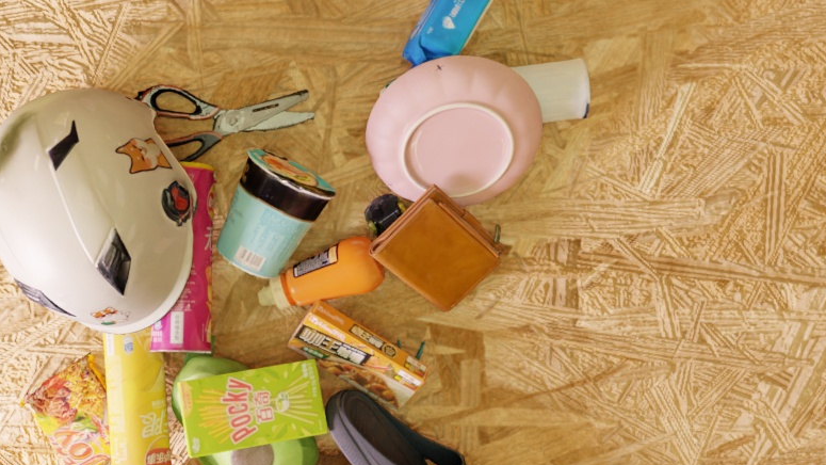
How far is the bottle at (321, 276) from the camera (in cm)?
112.7
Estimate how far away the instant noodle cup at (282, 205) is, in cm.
110.2
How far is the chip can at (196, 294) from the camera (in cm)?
110.2
